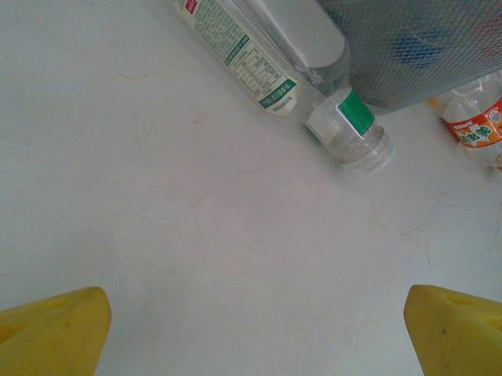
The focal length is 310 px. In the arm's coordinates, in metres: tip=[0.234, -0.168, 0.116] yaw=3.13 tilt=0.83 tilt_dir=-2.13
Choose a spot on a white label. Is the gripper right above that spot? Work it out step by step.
White label: pixel (271, 86)
Going straight down, the gripper lands at: (171, 283)
Offset right in the picture ≈ 0.047 m
Offset up in the picture ≈ 0.120 m
Picture right, in the arm's axes = (cos(yaw), sin(yaw)) = (cos(3.13), sin(3.13)) = (-1.000, 0.012)
Picture up, in the arm's axes = (-sin(yaw), cos(yaw)) = (-0.012, -1.000)
Move = offset right × picture right + offset up × picture up = 0.047 × (-1.000, 0.012) + 0.120 × (-0.012, -1.000) = (-0.048, -0.119) m
Target = tip + move = (0.234, -0.168) + (-0.048, -0.119) = (0.186, -0.287) m
Length of the move = √((-0.048)² + (-0.119)²) = 0.128 m
Lined up (within 0.02 m)? 0.128 ≥ 0.02, so no
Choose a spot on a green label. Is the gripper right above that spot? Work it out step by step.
Green label: pixel (358, 113)
Going straight down, the gripper lands at: (171, 283)
Offset right in the picture ≈ 0.105 m
Offset up in the picture ≈ 0.107 m
Picture right, in the arm's axes = (cos(yaw), sin(yaw)) = (cos(3.13), sin(3.13)) = (-1.000, 0.012)
Picture up, in the arm's axes = (-sin(yaw), cos(yaw)) = (-0.012, -1.000)
Move = offset right × picture right + offset up × picture up = 0.105 × (-1.000, 0.012) + 0.107 × (-0.012, -1.000) = (-0.106, -0.106) m
Target = tip + move = (0.234, -0.168) + (-0.106, -0.106) = (0.128, -0.274) m
Length of the move = √((-0.106)² + (-0.106)²) = 0.150 m
Lined up (within 0.02 m)? 0.150 ≥ 0.02, so no
